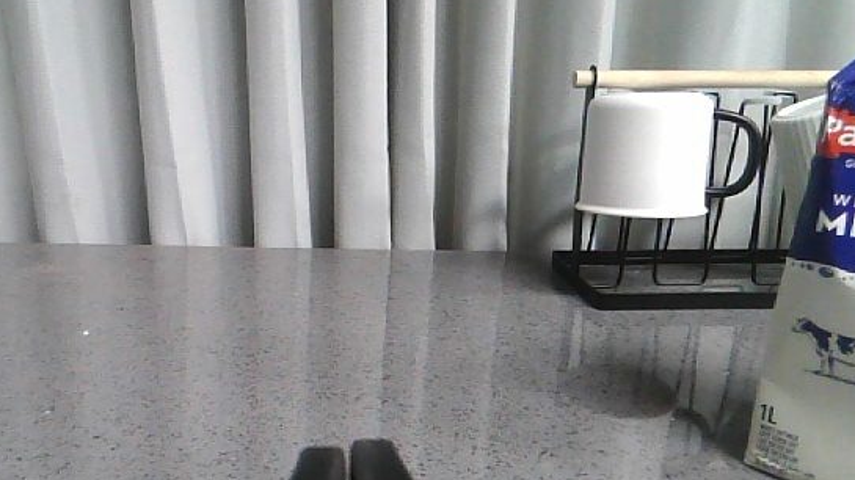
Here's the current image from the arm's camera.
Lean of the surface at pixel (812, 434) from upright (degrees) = 1
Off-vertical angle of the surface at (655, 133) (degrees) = 3
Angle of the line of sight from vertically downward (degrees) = 76
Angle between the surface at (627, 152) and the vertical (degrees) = 2
